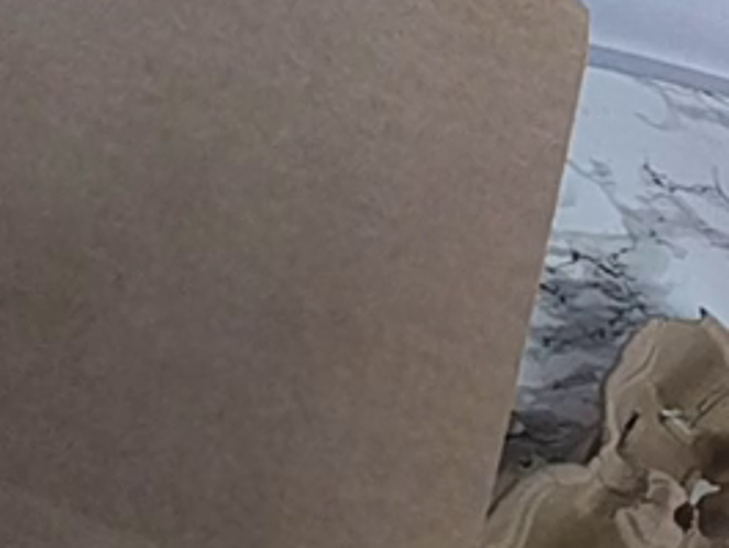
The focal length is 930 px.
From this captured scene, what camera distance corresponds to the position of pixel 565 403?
39.5cm

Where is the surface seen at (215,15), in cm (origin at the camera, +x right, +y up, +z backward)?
(-4.7, 8.2, -28.4)

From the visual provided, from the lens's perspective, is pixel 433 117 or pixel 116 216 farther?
pixel 433 117

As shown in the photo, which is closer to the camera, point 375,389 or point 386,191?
point 375,389

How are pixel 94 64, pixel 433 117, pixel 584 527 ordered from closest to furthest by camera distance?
pixel 94 64 → pixel 433 117 → pixel 584 527

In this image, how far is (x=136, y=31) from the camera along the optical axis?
0.270 meters

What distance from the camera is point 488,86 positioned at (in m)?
0.302

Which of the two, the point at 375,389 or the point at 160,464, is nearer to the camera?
the point at 160,464

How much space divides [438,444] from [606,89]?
35.2 cm

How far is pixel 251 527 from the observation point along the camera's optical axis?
7.96 inches

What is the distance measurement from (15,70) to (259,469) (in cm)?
13.4

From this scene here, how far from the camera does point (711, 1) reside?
1.753ft

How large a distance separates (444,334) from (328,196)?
0.166ft

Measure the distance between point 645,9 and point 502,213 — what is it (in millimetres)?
324

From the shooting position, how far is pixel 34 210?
22.8 centimetres

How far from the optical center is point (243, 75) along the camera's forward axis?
27.3 cm

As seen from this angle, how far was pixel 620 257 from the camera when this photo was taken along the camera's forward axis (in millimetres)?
454

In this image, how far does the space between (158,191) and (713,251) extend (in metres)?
0.343

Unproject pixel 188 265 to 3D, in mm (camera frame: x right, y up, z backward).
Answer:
(-45, 2, -234)

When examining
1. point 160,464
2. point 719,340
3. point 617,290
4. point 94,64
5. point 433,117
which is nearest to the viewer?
point 160,464

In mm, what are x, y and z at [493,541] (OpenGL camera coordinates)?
(44, -90, -302)

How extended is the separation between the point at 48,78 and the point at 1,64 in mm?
15

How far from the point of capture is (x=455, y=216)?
268 millimetres
